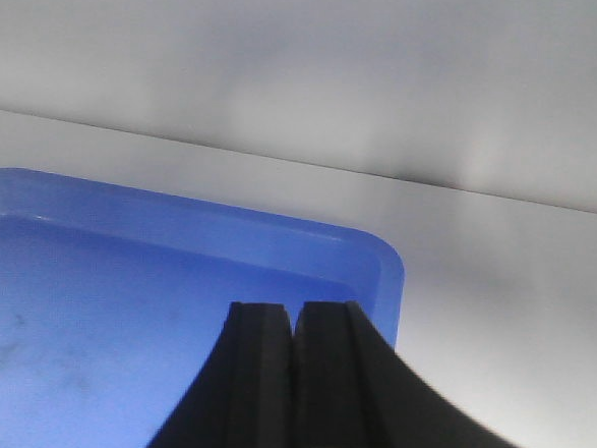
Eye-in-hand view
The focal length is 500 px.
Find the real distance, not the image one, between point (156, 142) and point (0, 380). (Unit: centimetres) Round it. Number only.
29
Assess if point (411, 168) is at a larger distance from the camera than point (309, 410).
Yes.
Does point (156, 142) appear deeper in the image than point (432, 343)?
Yes.
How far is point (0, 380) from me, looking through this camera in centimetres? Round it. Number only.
27
